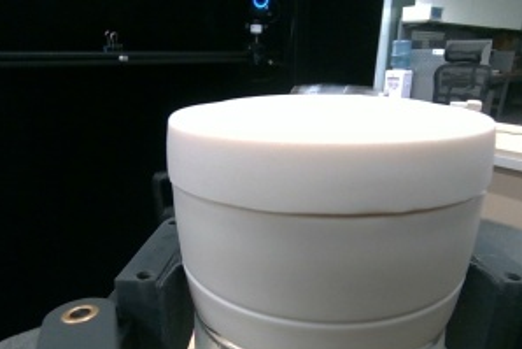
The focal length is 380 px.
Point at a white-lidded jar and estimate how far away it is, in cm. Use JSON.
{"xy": [330, 183], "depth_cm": 5.6}
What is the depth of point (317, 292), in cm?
6.4
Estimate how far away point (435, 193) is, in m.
0.060
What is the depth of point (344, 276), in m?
0.062
